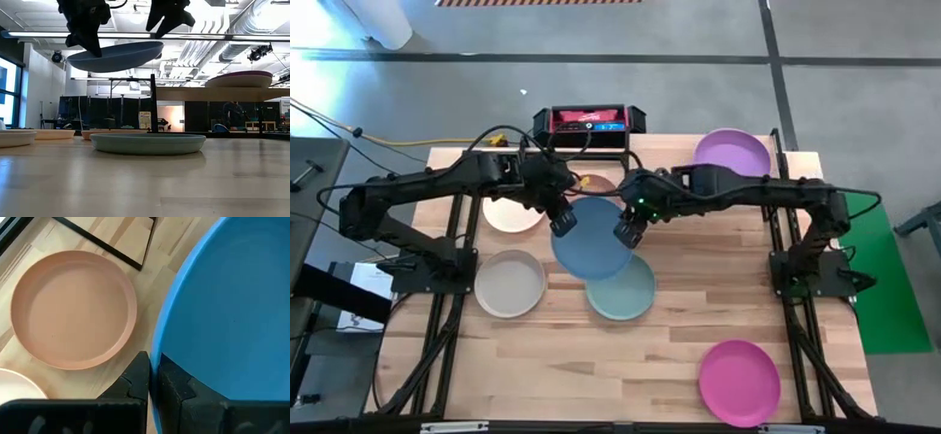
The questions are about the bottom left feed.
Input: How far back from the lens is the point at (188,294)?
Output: 113 mm
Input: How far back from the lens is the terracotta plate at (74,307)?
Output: 307 mm
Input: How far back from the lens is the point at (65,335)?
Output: 296 mm
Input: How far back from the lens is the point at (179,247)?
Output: 359 mm
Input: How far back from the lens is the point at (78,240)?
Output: 330 mm
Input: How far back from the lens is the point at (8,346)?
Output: 282 mm
